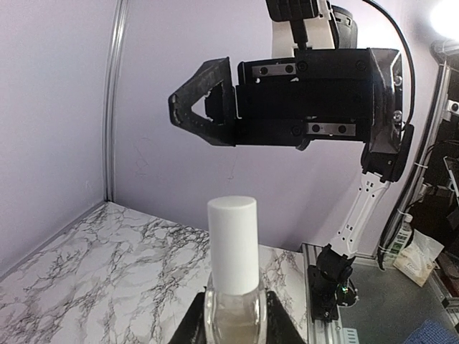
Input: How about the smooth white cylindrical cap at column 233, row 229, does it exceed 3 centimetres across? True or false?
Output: False.
